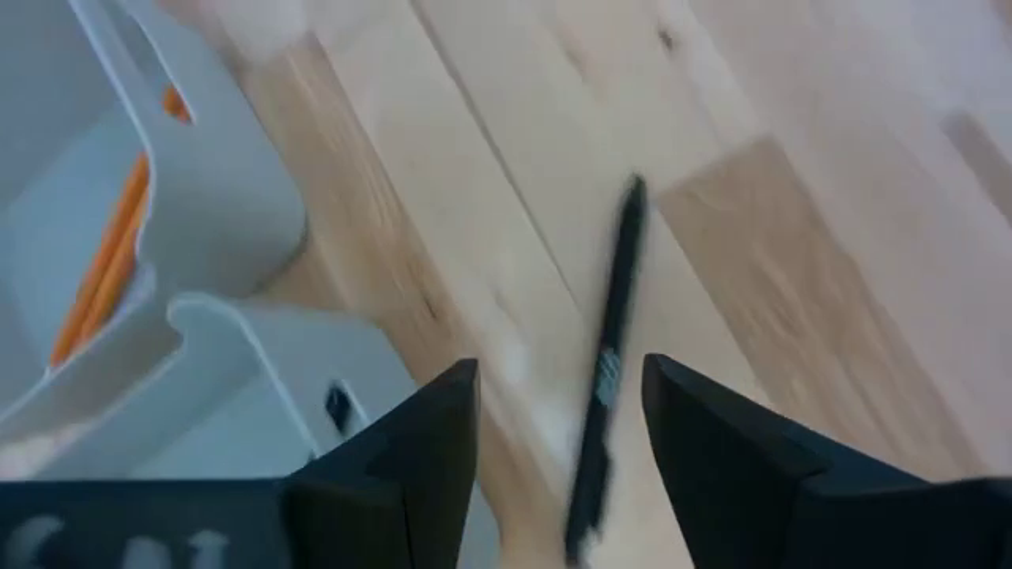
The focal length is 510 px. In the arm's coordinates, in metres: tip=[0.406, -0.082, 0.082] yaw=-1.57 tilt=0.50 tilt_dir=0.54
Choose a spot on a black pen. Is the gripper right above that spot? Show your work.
Black pen: pixel (614, 316)
Spot straight below the gripper: (601, 357)
Offset right in the image ≈ 0.005 m
Offset up in the image ≈ 0.015 m
Image right, in the arm's axes = (cos(yaw), sin(yaw)) = (cos(-1.57), sin(-1.57)) = (0.001, -1.000)
Image up, in the arm's axes = (-sin(yaw), cos(yaw)) = (1.000, 0.001)
Move = offset right × image right + offset up × image up = 0.005 × (0.001, -1.000) + 0.015 × (1.000, 0.001) = (0.015, -0.005) m
New position = tip + move = (0.406, -0.082) + (0.015, -0.005) = (0.421, -0.087) m
Length of the move = √(0.015² + (-0.005)²) = 0.016 m
Lined up (within 0.02 m)? 0.016 < 0.02, so yes
